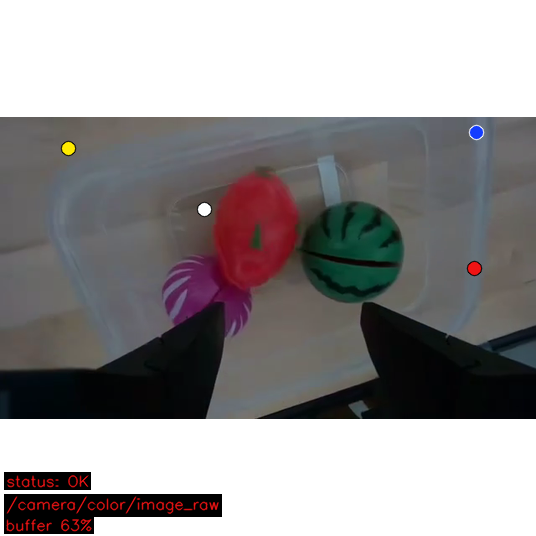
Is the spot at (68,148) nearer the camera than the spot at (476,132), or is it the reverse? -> The spot at (68,148) is nearer the lens.
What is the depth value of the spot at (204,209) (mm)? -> It's 182 mm away.
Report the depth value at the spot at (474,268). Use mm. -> Close to 239 mm.
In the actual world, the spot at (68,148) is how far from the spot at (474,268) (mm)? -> Approximately 319 mm.
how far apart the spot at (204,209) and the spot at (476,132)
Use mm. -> 203 mm
